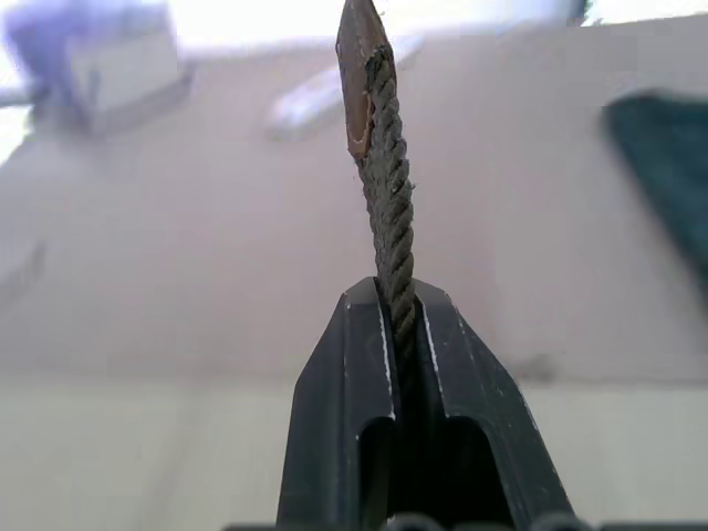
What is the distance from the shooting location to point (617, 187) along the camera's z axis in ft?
0.780

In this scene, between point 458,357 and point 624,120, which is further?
point 624,120

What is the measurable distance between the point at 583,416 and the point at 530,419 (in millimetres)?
111

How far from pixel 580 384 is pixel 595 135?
0.612 feet

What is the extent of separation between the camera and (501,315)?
0.605 feet

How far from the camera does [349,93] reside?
3.74 inches

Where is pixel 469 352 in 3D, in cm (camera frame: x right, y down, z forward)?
(1.8, 1.3, 6.7)

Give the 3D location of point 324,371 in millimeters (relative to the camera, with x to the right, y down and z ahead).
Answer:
(-5, 16, 66)

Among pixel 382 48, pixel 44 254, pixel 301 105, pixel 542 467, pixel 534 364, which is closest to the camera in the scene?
pixel 542 467

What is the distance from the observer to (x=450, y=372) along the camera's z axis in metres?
0.063

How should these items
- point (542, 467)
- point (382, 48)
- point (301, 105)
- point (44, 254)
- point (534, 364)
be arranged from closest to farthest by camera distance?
point (542, 467) → point (382, 48) → point (534, 364) → point (44, 254) → point (301, 105)

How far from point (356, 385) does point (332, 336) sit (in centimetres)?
1.2

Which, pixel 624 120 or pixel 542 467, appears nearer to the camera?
pixel 542 467

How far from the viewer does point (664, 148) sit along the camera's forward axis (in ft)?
0.825

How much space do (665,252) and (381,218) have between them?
183 mm

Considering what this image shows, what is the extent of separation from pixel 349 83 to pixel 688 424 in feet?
0.512

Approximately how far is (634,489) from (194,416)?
0.151m

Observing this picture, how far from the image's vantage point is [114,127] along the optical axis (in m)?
0.347

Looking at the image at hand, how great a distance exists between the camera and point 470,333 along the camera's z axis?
0.070 metres

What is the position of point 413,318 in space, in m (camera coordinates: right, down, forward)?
(0.010, 0.009, 0.074)

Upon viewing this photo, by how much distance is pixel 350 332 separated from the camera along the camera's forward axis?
0.070 meters

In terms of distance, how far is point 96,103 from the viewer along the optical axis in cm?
32.9

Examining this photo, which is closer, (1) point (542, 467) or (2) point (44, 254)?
(1) point (542, 467)
